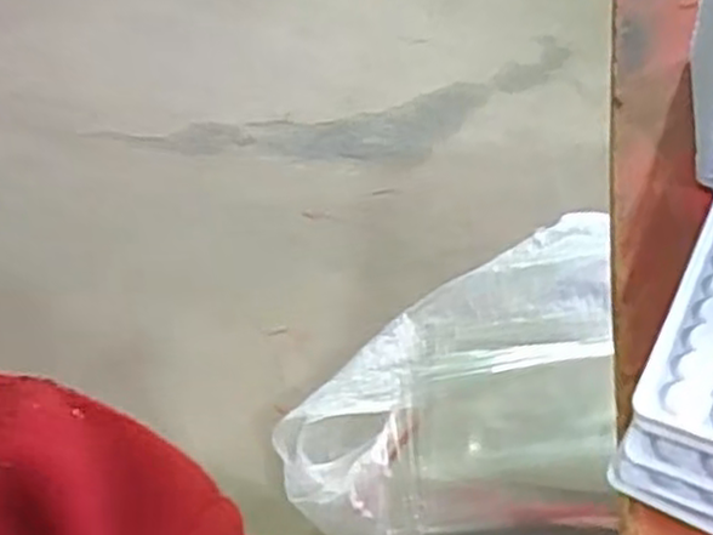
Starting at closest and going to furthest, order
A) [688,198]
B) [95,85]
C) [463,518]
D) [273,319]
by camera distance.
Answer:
[688,198], [463,518], [273,319], [95,85]

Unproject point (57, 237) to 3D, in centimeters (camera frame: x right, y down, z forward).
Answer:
(-38.0, -3.8, 117.8)

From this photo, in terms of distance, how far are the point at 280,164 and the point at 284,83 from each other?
18.4cm

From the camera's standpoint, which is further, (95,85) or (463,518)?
(95,85)

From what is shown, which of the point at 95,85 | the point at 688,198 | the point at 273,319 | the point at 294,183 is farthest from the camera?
the point at 95,85

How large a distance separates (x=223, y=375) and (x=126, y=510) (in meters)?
0.629

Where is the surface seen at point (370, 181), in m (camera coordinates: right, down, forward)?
(0.019, -0.105, 1.096)

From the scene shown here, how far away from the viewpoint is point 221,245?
1104mm

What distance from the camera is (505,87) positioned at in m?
1.196

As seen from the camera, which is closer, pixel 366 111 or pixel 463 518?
pixel 463 518

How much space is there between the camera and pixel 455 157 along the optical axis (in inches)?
44.31

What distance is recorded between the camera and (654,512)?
26.8cm

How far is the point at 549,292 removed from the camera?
0.764 m

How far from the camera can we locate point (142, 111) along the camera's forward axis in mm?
1178

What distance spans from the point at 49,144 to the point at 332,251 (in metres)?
0.414

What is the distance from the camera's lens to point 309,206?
1.073 metres

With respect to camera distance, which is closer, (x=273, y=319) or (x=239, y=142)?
(x=273, y=319)

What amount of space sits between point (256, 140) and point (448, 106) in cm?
25.2

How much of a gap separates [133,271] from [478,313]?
0.529m

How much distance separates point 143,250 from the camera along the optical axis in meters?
1.124

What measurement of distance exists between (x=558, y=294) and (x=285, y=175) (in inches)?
17.68

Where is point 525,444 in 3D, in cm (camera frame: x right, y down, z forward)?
(13.1, 13.7, 67.6)

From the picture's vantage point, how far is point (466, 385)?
28.94 inches
